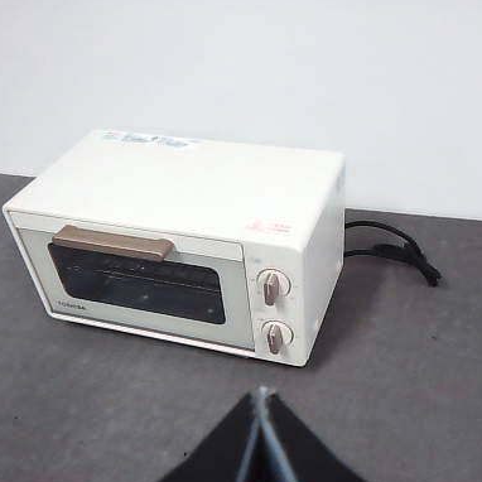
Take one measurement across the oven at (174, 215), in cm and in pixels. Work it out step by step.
Physical span ≈ 26.1 cm
Endpoints: (163, 338), (182, 138)
Apparent span = √((182 - 163)² + (338 - 138)²) = 201 px
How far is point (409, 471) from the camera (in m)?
0.598
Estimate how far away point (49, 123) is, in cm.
102.5
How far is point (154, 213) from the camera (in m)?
0.619
